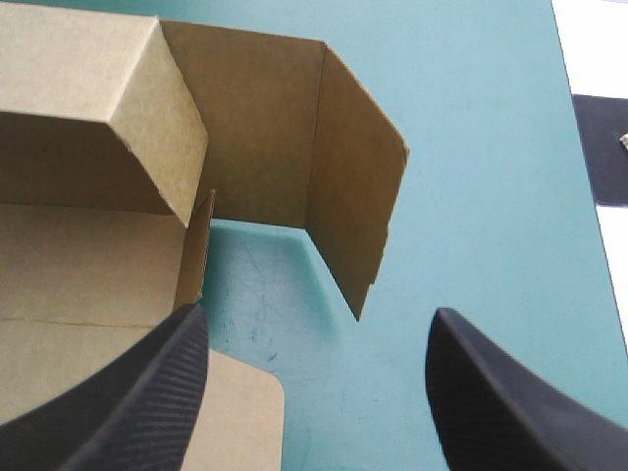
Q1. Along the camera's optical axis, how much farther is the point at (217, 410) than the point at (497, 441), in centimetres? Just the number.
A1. 29.2

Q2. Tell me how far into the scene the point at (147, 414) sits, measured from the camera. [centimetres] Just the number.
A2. 8.2

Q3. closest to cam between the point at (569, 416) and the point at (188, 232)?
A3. point at (569, 416)

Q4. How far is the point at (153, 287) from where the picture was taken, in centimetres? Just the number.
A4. 40.6

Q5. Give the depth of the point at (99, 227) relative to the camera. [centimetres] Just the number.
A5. 42.2

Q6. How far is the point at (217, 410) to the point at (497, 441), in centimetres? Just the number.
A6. 33.0

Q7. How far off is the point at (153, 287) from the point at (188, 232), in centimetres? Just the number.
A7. 5.4

